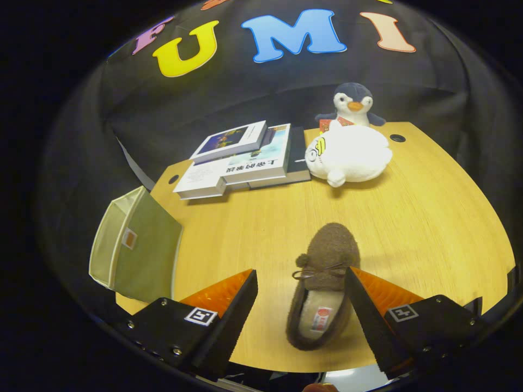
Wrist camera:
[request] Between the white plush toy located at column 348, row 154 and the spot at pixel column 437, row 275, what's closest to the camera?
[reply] The spot at pixel column 437, row 275.
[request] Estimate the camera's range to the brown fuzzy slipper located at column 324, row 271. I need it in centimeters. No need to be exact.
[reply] 19 centimeters.
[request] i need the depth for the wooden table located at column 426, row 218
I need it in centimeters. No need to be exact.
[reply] 23 centimeters.
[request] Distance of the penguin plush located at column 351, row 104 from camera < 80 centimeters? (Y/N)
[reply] Y.
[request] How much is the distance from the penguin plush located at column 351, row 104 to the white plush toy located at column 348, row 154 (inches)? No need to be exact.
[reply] 6 inches.
